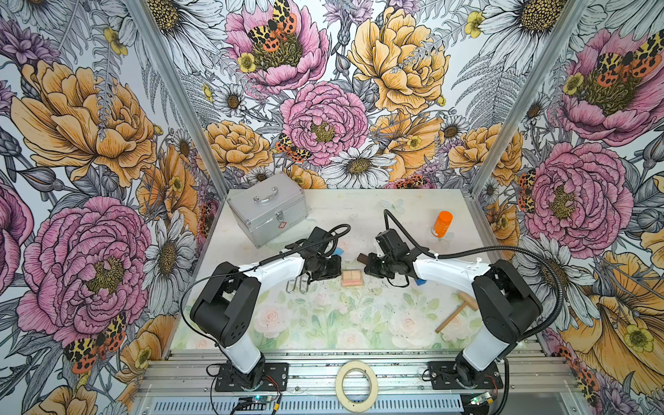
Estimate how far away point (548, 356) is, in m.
0.845
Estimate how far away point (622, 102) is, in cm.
63.0
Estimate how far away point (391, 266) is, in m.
0.765
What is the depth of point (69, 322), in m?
0.546
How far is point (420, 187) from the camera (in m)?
1.270
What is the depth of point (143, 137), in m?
0.748
